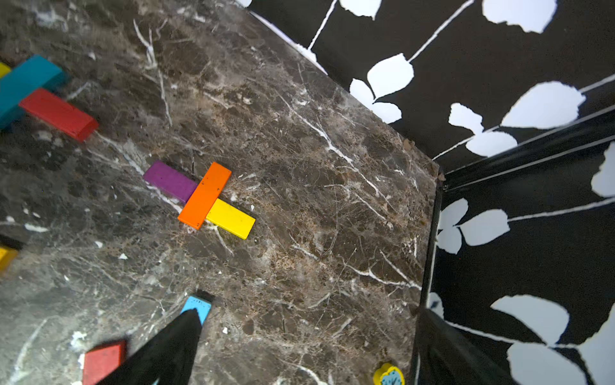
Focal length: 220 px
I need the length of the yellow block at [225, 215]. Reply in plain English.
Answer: Estimated 0.060 meters.
